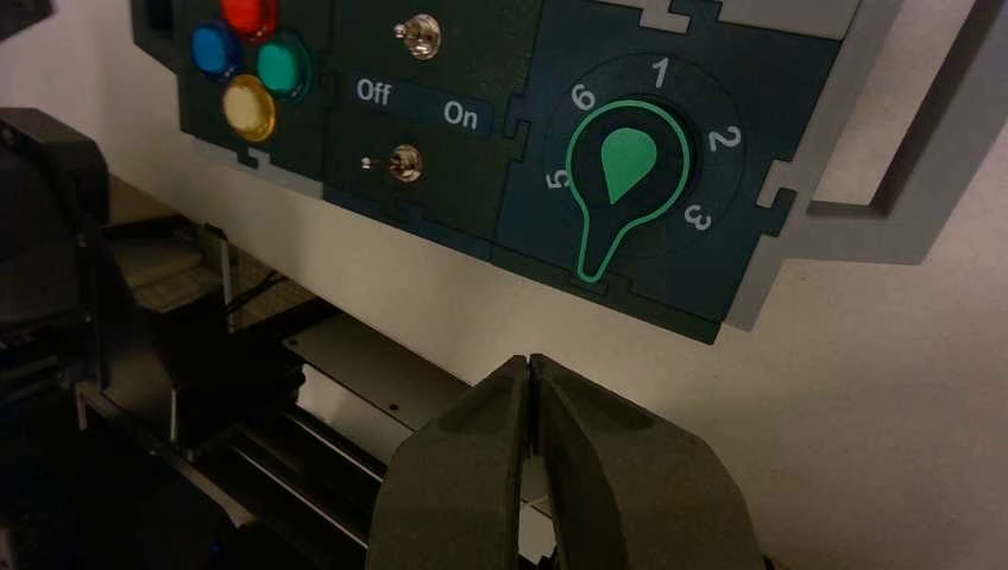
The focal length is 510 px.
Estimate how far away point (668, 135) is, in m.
0.161
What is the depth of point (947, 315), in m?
0.228
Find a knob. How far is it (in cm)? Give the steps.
Position in the image: (627, 168)
Edges: (571, 139), (652, 220)
Size in the image = √((652 − 571)² + (220 − 139)²) = 115 px
Actual size ≈ 3.9 cm
Depth = focal length × actual size ÷ size in the image = 510 × 3.9 ÷ 115 = 17.3 cm
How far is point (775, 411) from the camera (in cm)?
27.6
